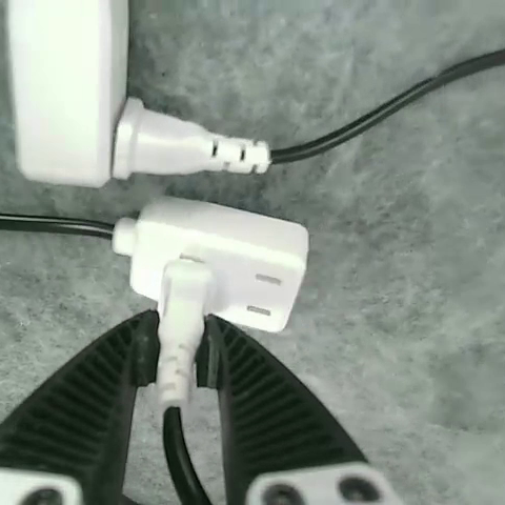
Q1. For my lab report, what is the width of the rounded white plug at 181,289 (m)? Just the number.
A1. 0.011

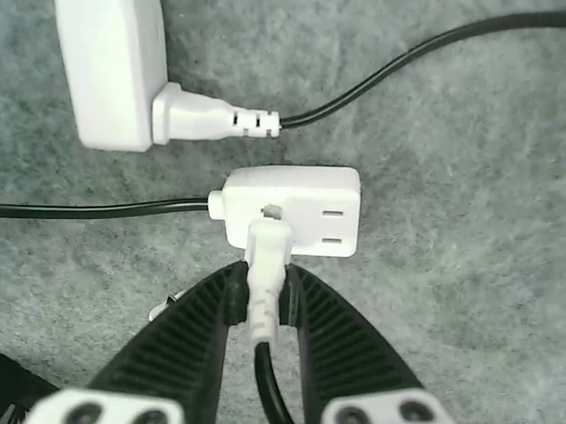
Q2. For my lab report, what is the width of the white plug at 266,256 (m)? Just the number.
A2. 0.011

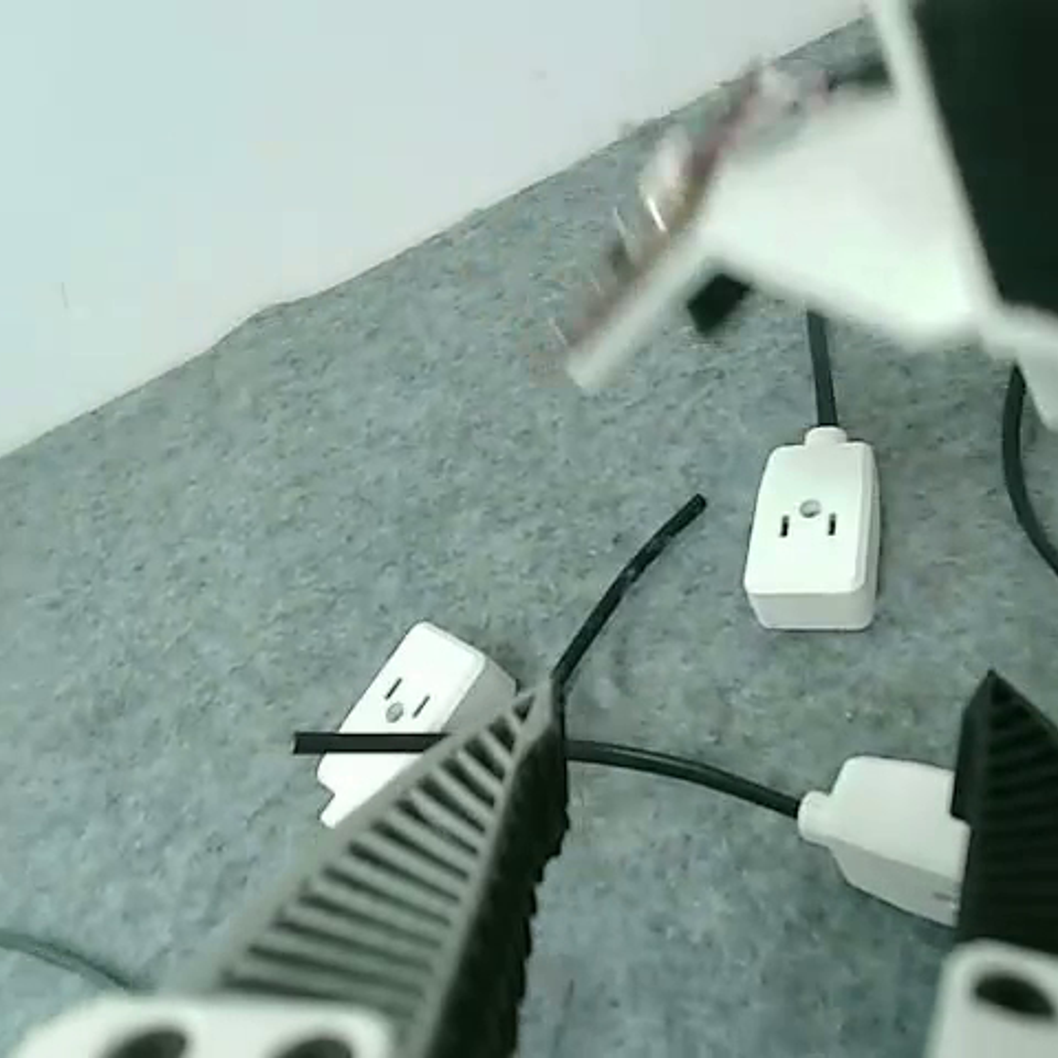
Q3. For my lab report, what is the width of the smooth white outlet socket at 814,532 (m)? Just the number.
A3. 0.031

